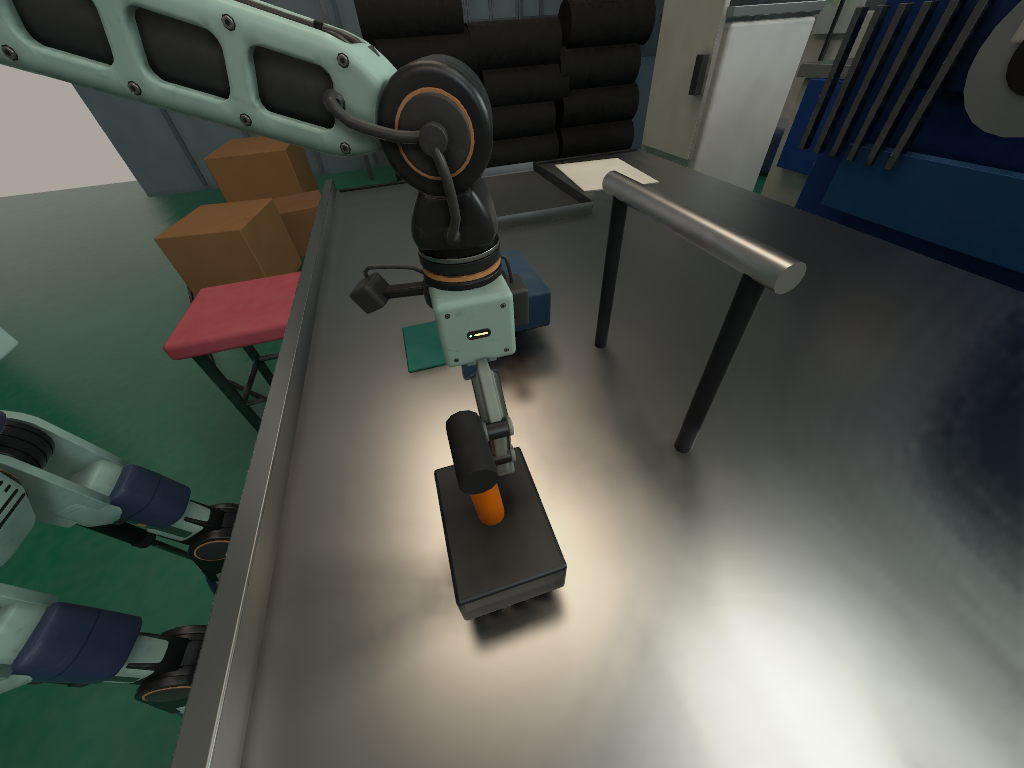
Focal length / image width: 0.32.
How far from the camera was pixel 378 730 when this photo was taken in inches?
12.10

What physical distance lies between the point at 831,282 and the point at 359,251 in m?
1.135

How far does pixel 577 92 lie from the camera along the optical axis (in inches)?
164.64

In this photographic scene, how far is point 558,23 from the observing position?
3.741 metres

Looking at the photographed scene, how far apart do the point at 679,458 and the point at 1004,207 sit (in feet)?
3.856

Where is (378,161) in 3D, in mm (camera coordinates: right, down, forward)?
(-1882, -3137, 5208)

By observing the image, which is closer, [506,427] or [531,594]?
[506,427]

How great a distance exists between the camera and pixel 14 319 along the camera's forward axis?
259.6 cm

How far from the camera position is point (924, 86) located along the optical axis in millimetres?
981

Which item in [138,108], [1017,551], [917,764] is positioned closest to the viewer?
[917,764]

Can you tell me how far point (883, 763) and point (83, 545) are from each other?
2146mm

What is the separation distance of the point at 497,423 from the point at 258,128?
0.241 m

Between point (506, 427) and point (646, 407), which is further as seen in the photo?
point (646, 407)

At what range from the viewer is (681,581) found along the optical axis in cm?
37.7

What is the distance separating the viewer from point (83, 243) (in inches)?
143.15

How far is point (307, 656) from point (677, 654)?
0.342 meters

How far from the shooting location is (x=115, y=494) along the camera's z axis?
0.658 metres

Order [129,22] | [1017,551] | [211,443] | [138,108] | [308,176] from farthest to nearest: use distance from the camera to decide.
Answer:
[138,108] → [308,176] → [211,443] → [1017,551] → [129,22]

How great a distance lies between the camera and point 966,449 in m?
0.471

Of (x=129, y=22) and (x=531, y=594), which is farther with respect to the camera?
(x=531, y=594)

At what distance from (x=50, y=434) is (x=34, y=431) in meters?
0.024

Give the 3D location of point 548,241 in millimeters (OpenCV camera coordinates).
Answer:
(100, -389, 1008)

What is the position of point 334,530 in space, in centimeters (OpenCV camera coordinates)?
(-21.0, 17.3, 43.7)
